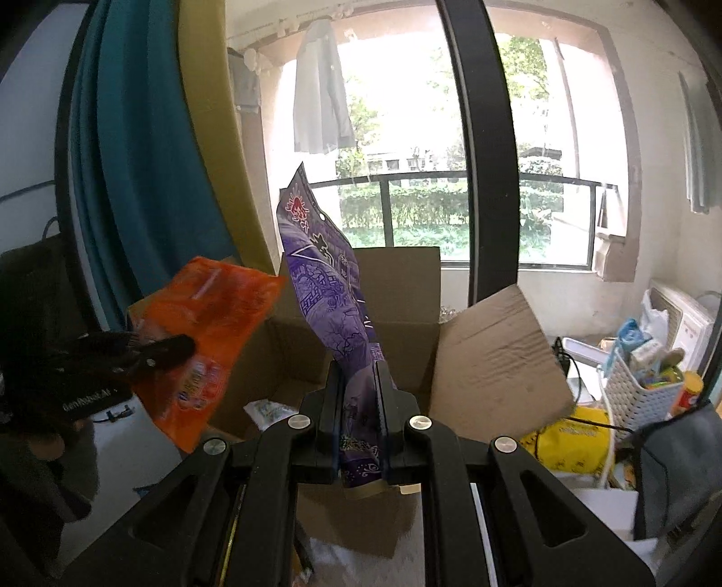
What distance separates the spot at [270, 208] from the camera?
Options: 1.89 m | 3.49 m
1.89 m
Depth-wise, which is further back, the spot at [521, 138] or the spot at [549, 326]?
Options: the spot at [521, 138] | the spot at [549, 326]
the spot at [549, 326]
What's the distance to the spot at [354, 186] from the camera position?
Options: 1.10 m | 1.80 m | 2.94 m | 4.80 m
1.80 m
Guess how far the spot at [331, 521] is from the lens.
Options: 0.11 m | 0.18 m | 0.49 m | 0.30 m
0.18 m
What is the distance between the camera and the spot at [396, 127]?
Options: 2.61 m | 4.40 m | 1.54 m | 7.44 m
1.54 m
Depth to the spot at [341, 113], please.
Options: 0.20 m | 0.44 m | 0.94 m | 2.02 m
0.94 m
